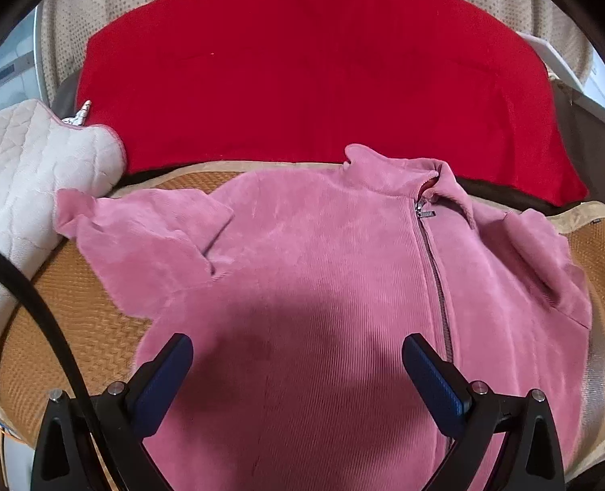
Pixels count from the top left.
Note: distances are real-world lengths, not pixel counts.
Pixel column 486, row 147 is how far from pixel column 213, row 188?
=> Looks like 48.9 centimeters.
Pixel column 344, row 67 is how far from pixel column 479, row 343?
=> Looks like 44.9 centimeters.
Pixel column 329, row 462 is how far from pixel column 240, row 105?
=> Looks like 47.3 centimeters.
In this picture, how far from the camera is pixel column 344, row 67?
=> Approximately 35.3 centimeters.
